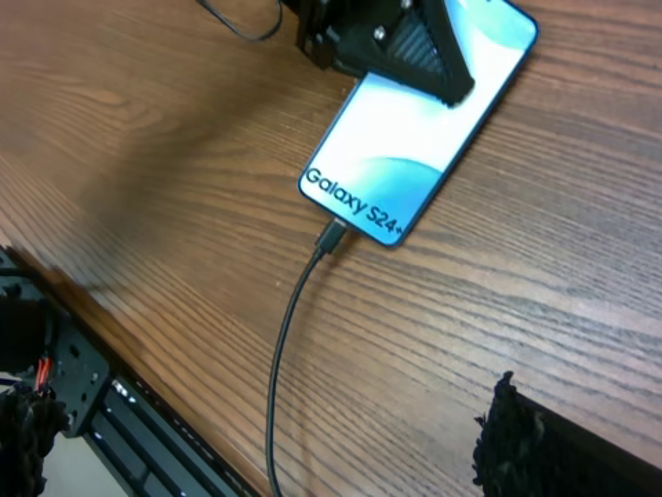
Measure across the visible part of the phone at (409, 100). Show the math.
Real size ≈ 7.4 cm
Opposite edges: (368, 73), (469, 140)
Size in pixels = √((469 − 368)² + (140 − 73)²) = 121 px
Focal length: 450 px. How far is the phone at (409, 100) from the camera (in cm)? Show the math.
Depth = focal length × real size ÷ size in pixels = 450 × 7.4 ÷ 121 = 27.5 cm
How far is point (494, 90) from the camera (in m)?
0.264
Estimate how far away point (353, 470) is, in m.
0.263
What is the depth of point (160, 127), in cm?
43.1
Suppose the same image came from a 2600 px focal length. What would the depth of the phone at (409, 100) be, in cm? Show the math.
Depth = focal length × real size ÷ size in pixels = 2600 × 7.4 ÷ 121 = 159.0 cm
